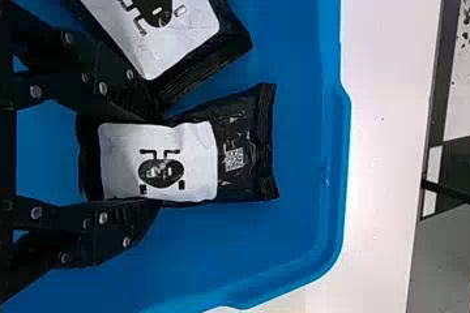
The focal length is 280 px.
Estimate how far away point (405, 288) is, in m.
0.360
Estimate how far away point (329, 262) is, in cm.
18.3
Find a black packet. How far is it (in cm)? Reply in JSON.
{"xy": [238, 114], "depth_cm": 18.5}
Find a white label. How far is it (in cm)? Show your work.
Position in the image: (159, 162)
Opposite edges: (100, 164), (216, 161)
Size in the image = sqrt((216 - 100)^2 + (164 - 161)^2) = 116 px
Real size ≈ 7.1 cm
Depth = focal length * real size / size in the image = 280 * 7.1 / 116 = 17.1 cm
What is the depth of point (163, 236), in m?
0.198
